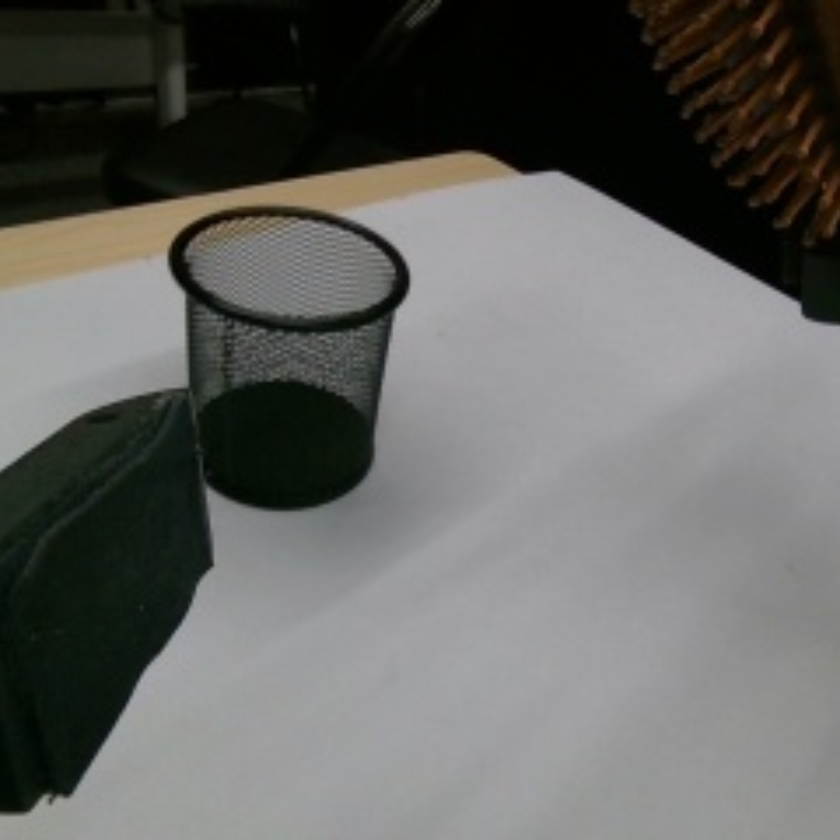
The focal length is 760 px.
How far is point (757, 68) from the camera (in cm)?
16.9
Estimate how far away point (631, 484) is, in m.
0.392
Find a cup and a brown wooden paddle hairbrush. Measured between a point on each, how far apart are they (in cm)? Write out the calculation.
Cup: pixel (292, 278), depth ≈ 34.1 cm
Brown wooden paddle hairbrush: pixel (775, 64), depth ≈ 16.9 cm
Offset in the image plane ≈ 15.8 cm
Depth offset = 34.1 − 16.9 = 17.2 cm
Total distance = √(offset in the image plane² + depth offset²) = √(15.8² + 17.2²) = 23.4 cm
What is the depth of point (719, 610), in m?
0.340
